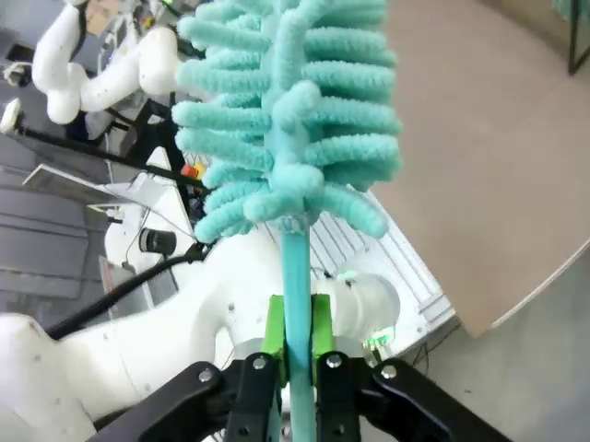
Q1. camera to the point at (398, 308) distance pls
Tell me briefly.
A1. Relative to the camera, the point at (398, 308) sits at a depth of 0.666 m.

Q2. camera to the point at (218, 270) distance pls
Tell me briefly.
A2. Relative to the camera, the point at (218, 270) sits at a depth of 0.410 m.

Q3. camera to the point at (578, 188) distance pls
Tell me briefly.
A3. Relative to the camera, the point at (578, 188) sits at a depth of 0.378 m.

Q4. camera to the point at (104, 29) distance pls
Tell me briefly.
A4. Relative to the camera, the point at (104, 29) sits at a depth of 2.442 m.

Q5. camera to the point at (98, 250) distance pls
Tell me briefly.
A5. Relative to the camera, the point at (98, 250) sits at a depth of 3.606 m.

